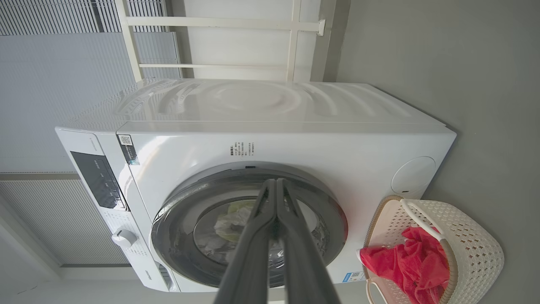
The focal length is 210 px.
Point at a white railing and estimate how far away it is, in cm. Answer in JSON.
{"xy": [293, 25], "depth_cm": 92.4}
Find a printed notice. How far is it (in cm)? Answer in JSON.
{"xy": [242, 149], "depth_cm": 38.0}
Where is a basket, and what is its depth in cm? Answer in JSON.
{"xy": [473, 250], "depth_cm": 32.3}
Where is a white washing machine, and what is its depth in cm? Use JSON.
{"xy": [177, 148], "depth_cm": 37.6}
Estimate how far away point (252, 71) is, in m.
1.055
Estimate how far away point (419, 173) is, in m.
0.438
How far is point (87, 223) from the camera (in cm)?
146.4
